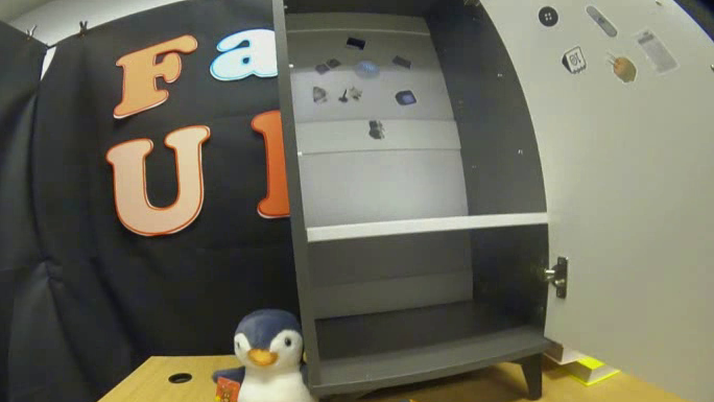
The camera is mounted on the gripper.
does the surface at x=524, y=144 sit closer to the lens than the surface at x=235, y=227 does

yes

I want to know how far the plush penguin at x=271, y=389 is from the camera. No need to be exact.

39cm

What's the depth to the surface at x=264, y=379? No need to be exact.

40cm

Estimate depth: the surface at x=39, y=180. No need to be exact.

66cm

